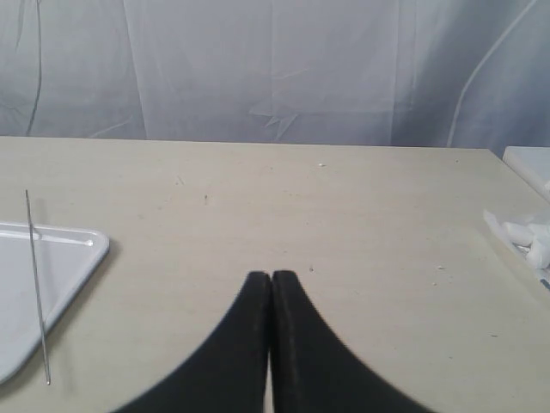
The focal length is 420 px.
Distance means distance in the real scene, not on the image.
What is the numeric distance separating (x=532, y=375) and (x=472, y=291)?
0.303ft

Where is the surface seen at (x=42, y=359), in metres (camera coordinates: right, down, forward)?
(-0.175, 0.129, 0.323)

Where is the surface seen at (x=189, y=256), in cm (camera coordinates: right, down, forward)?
(-8.7, 7.0, 43.5)

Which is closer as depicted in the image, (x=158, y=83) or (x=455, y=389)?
(x=455, y=389)

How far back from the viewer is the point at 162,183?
56.8 centimetres

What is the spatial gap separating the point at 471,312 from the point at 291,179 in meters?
0.289

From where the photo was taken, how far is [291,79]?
2.509ft

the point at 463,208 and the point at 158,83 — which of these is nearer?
the point at 463,208

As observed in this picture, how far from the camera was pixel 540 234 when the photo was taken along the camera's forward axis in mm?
459

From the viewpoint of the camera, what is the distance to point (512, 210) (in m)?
0.538

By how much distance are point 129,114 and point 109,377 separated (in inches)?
23.56

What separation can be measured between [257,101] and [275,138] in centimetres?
8.1

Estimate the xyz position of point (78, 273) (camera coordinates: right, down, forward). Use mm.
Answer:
(-182, 79, 398)

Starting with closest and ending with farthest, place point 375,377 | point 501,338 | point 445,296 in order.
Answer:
point 375,377, point 501,338, point 445,296

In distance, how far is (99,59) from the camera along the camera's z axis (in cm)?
77.0

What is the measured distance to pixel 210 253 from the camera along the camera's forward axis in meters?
0.441

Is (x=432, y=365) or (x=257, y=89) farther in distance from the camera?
(x=257, y=89)

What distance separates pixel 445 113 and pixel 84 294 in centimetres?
67.4

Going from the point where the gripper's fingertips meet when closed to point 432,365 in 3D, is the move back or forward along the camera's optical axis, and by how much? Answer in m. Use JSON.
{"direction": "forward", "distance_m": 0.210}

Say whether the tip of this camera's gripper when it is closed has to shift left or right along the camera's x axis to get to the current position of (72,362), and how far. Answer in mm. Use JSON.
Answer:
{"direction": "left", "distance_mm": 151}

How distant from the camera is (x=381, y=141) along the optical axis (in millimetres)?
820

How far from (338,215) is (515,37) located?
1.553 feet

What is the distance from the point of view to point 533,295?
0.402m

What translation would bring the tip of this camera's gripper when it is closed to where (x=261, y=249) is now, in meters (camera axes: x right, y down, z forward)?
(-0.012, 0.033, 0.329)

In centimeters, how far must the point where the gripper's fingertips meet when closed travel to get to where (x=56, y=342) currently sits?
29.1

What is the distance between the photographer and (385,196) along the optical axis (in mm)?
559

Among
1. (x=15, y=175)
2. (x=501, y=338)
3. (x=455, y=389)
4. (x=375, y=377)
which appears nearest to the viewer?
(x=375, y=377)
